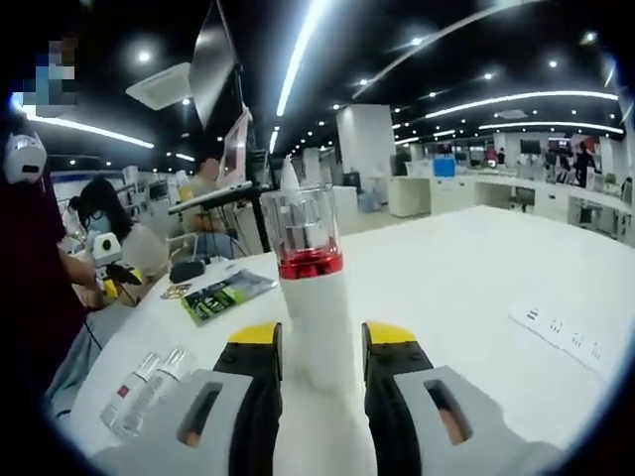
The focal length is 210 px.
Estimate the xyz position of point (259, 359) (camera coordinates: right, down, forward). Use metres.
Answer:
(-0.024, 0.049, 0.068)

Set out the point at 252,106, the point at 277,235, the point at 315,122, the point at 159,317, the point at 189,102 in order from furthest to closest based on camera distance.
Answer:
the point at 315,122
the point at 252,106
the point at 189,102
the point at 159,317
the point at 277,235

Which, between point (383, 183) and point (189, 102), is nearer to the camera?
point (189, 102)

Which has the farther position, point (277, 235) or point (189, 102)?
point (189, 102)

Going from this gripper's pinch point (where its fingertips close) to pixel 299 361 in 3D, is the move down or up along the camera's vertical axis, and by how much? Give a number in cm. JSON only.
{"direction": "down", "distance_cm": 7.5}

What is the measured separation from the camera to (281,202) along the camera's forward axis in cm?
10.9

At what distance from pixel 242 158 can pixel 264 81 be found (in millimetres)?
3323

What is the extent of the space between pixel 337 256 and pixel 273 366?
0.221 feet

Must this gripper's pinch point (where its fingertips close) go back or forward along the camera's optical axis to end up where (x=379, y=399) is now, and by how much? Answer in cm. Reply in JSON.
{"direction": "back", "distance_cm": 7.6}

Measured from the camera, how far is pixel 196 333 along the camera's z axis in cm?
23.1

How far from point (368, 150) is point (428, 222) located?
418.8cm

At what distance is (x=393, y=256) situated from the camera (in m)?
0.396

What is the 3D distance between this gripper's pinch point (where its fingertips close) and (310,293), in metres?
0.033

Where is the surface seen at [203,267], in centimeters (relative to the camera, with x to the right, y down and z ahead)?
(-28.6, 8.3, 44.8)

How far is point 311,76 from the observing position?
295.0cm

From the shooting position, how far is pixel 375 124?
4205 millimetres

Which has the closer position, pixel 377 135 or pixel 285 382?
pixel 285 382

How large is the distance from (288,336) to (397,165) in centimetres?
368.5

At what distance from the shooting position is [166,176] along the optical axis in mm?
4290

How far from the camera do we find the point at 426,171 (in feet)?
8.876

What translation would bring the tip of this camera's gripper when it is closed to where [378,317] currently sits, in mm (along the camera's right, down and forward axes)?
(57, 47, 105)

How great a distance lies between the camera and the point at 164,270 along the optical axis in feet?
2.339

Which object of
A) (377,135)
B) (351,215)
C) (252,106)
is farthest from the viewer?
(377,135)

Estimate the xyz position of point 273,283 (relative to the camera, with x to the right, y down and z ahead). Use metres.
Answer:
(-0.086, 0.089, 0.359)

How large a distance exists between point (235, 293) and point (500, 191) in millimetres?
2982

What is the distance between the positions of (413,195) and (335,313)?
11.768 feet

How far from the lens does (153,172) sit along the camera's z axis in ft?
12.944
